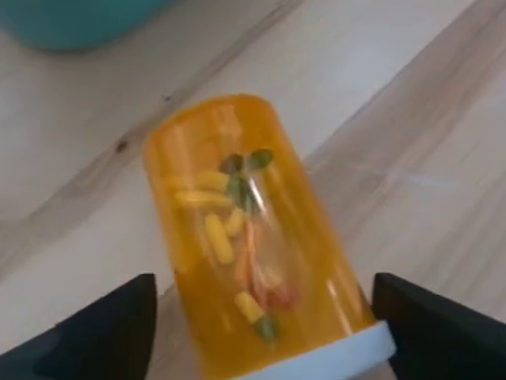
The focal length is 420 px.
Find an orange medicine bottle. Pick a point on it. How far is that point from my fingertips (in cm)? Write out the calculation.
Where the fingertips would meet: at (268, 294), depth ~ 11.0 cm
Orange medicine bottle: at (287, 332), depth ~ 8.3 cm
Forward = object depth - fingertip depth = 8.3 - 11.0 = -2.7 cm
Right of the fingertips ~ 0.1 cm
Down from the fingertips ~ 0.3 cm
Straight-line distance = sqrt(forward**2 + right**2 + down**2) = sqrt((-2.7)**2 + 0.1**2 + 0.3**2) = 2.7 cm
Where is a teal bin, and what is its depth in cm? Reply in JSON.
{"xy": [61, 17], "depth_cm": 12.2}
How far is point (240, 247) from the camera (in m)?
0.09
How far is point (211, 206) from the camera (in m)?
0.10
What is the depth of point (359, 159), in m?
0.14
